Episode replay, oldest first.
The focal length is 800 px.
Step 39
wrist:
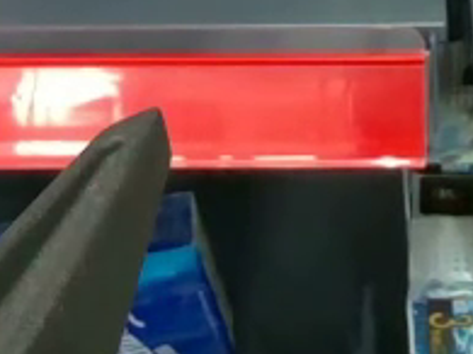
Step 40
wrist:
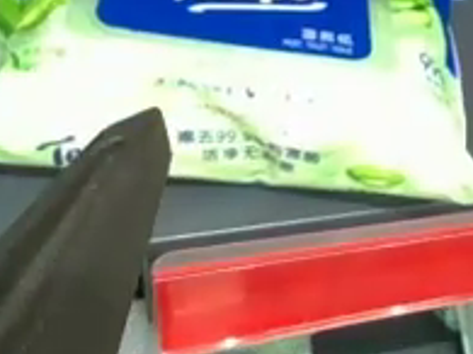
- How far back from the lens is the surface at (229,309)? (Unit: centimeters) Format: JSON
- {"answer_cm": 31.9}
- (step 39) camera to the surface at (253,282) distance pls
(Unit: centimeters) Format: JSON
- {"answer_cm": 70.3}
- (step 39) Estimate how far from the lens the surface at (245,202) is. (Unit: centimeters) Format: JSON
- {"answer_cm": 74.9}
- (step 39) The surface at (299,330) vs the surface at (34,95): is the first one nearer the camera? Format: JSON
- {"answer": false}
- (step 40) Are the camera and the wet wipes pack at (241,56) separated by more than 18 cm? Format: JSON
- {"answer": true}
